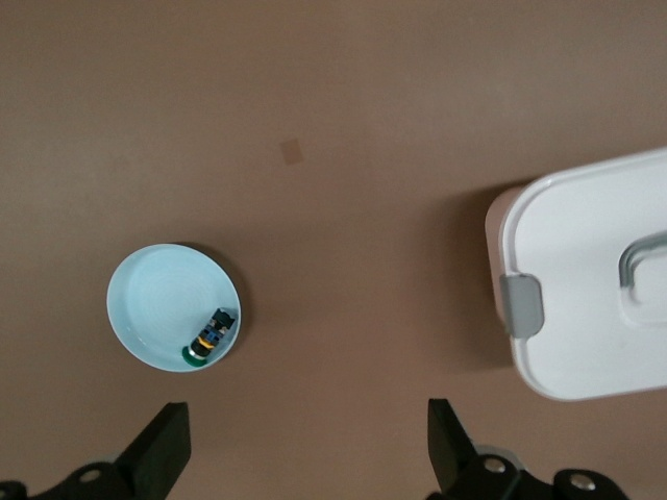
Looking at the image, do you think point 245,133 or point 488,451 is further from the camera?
point 488,451

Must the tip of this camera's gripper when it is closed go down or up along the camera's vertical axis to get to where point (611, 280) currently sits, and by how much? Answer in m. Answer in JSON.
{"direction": "up", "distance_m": 0.037}

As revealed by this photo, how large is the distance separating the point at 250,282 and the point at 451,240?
278 millimetres

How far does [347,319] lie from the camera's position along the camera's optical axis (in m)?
0.564

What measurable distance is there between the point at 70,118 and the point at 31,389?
1.336ft

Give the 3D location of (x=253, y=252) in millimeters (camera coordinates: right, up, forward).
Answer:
(-112, 3, 548)

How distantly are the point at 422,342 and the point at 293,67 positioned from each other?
40.1cm

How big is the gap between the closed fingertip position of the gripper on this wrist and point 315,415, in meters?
0.468

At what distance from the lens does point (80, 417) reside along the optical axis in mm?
613

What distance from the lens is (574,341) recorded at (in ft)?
1.301

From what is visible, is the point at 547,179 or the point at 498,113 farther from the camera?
the point at 498,113

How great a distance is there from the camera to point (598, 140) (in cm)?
50.0

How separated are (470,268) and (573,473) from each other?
460 millimetres

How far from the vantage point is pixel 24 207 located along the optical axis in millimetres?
545

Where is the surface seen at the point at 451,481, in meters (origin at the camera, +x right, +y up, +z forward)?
(0.032, -0.064, 0.113)

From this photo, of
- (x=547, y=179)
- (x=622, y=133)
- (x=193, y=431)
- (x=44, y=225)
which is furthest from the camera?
(x=193, y=431)

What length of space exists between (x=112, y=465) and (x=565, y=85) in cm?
57.4

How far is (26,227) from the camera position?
552 millimetres

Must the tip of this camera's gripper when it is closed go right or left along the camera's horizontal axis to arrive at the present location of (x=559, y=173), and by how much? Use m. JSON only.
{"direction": "right", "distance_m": 0.215}

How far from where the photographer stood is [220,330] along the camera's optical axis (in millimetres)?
540

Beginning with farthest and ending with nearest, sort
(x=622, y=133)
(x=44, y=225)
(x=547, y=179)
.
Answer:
(x=44, y=225) → (x=622, y=133) → (x=547, y=179)

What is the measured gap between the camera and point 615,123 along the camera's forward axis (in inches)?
19.49

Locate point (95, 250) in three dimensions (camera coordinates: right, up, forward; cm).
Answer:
(-33.4, 0.6, 55.5)

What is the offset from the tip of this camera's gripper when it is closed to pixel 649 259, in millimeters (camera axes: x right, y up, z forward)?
(306, 57, 213)

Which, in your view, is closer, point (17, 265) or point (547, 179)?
point (547, 179)

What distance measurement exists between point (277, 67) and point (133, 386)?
1.633ft

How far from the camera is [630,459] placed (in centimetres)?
59.7
